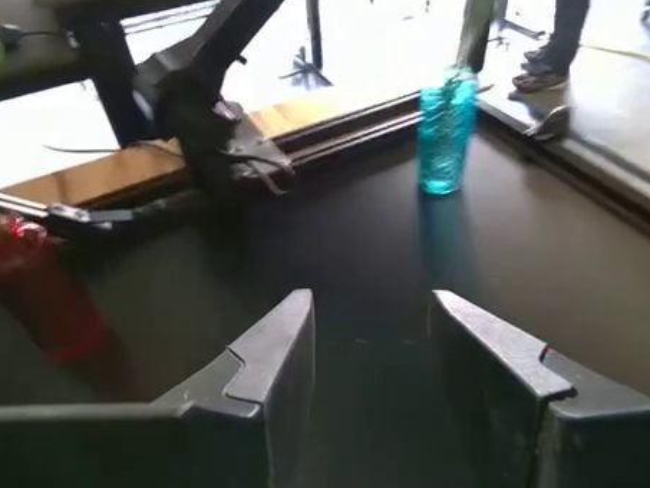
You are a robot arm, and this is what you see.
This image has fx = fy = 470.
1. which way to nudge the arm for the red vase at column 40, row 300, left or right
Left, that's it.
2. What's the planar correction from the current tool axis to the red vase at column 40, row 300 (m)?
You'd move 0.234 meters to the left and 0.117 meters down.
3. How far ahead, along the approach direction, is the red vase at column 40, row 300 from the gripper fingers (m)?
0.210 meters or so.
